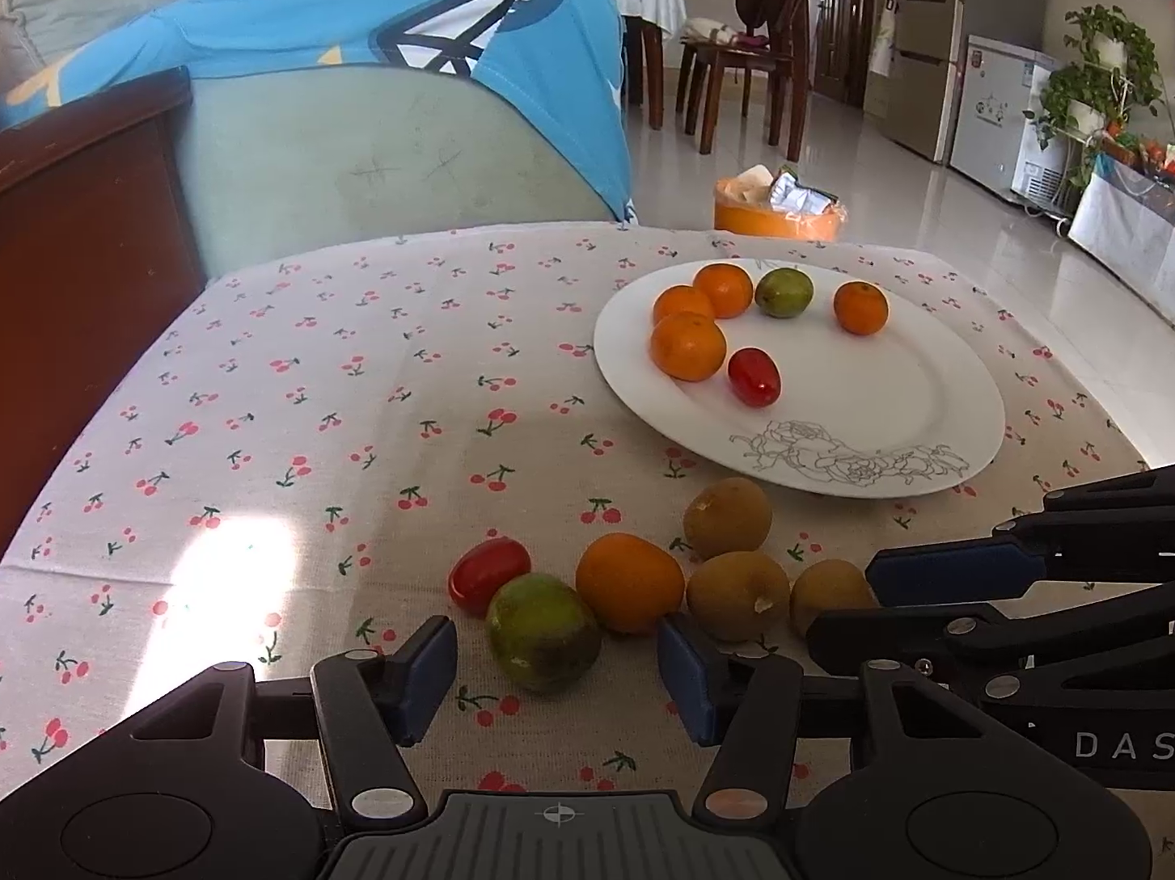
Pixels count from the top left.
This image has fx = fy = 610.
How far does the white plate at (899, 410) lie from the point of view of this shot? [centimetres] 24.9 centimetres
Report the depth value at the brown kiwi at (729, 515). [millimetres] 186 millimetres
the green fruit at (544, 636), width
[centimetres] 2.8 centimetres
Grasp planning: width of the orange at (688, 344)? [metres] 0.034 metres
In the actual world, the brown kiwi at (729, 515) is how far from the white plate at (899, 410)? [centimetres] 13.0 centimetres
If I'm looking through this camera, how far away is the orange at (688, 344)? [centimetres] 25.0 centimetres
